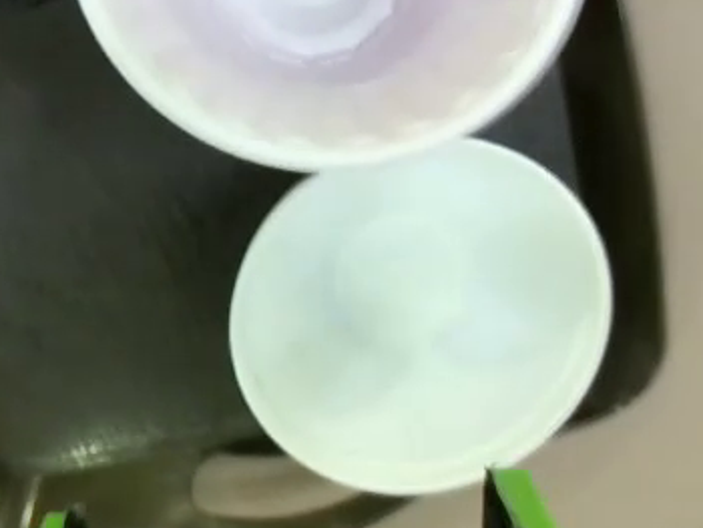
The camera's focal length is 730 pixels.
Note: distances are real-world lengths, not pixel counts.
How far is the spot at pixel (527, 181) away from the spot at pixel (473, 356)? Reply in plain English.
In the real scene, the spot at pixel (527, 181) and the spot at pixel (473, 356) are separated by 2.7 inches, point to point.

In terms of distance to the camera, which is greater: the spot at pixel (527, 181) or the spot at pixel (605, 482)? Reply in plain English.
Out of the spot at pixel (527, 181) and the spot at pixel (605, 482), the one further from the camera is the spot at pixel (605, 482).

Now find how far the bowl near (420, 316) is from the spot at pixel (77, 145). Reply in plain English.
Going straight from the spot at pixel (77, 145) to the bowl near (420, 316) covers 5.3 inches.

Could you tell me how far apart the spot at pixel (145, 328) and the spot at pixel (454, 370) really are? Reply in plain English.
Measured in 3D, the distance from the spot at pixel (145, 328) to the spot at pixel (454, 370) is 4.5 inches.

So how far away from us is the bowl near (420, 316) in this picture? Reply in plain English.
The camera's distance to the bowl near (420, 316) comes out to 10.2 inches.

